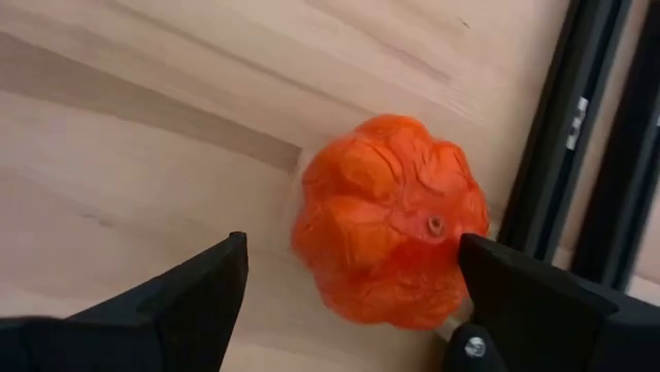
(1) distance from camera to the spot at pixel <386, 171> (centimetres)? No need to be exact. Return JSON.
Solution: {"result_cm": 10}
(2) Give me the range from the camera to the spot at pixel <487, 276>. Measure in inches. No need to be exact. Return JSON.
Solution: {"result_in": 4}
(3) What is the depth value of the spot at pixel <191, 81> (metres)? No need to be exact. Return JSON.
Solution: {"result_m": 0.14}
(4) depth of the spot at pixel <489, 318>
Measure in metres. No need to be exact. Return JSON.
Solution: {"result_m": 0.09}
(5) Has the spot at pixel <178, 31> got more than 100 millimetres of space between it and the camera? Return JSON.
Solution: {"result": true}
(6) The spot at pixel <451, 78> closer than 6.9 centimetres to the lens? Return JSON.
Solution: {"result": false}
